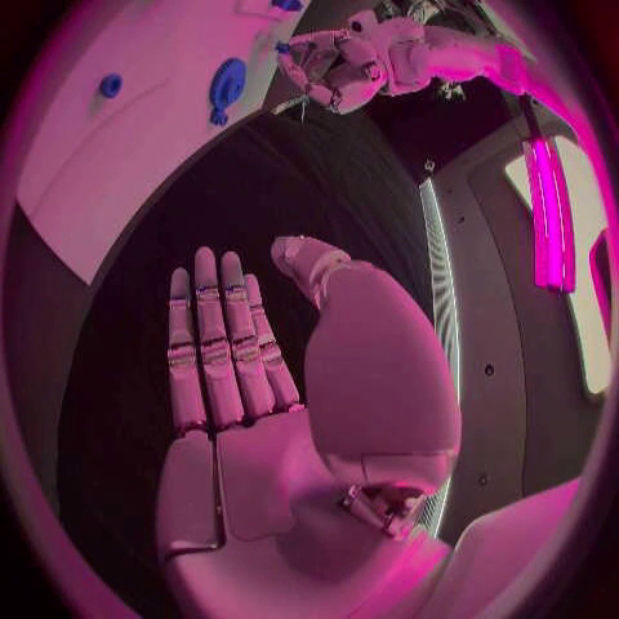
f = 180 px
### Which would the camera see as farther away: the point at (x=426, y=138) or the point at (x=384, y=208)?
point at (x=426, y=138)

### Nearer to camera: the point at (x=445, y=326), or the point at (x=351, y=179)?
point at (x=351, y=179)

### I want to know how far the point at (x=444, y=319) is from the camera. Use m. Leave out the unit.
1.41

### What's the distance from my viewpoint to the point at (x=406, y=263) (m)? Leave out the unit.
1.30

